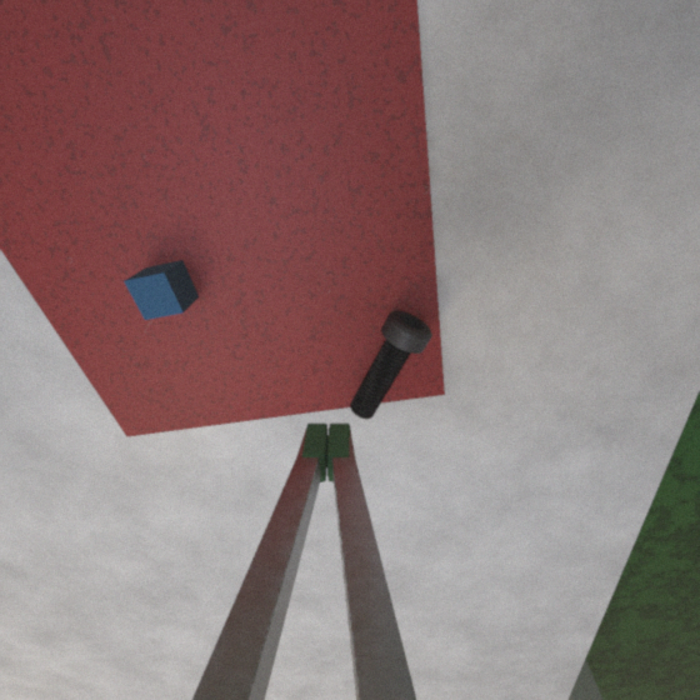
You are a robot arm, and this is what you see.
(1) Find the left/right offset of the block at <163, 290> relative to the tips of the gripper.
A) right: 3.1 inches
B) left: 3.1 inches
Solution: B
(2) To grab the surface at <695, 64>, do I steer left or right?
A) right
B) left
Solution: A
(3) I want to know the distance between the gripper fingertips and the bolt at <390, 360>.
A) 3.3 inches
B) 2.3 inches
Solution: B
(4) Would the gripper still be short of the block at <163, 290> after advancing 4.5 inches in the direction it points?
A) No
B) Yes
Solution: A
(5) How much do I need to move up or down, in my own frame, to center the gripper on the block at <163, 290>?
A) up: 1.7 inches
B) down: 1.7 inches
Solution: A
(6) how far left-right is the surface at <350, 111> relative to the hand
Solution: right: 0.3 inches
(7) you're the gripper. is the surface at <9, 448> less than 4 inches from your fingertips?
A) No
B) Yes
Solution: A
